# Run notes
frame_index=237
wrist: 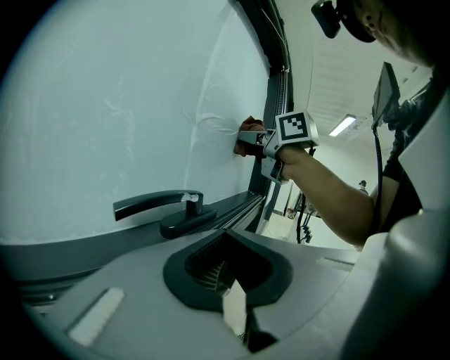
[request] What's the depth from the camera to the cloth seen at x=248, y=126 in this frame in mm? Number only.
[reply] 280
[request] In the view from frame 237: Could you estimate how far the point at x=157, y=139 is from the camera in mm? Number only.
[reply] 130
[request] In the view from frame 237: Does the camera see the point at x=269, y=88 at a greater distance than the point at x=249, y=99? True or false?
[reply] True.
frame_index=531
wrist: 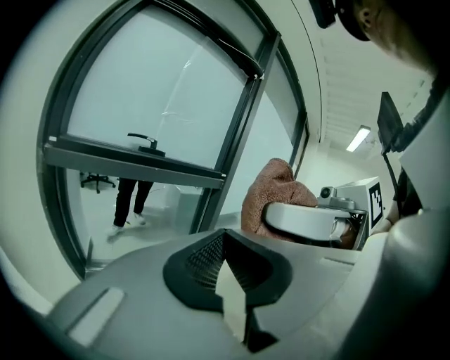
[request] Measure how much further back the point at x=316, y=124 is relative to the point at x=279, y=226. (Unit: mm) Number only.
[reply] 1871
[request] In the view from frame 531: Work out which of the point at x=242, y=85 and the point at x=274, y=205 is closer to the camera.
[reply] point at x=274, y=205
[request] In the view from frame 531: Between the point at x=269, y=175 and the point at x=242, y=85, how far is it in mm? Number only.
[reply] 844
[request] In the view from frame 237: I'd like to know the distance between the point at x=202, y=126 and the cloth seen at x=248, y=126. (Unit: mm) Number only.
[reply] 146
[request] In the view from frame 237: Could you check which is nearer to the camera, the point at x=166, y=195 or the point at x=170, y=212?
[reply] point at x=166, y=195
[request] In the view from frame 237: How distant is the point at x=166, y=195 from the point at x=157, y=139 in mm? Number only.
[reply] 81
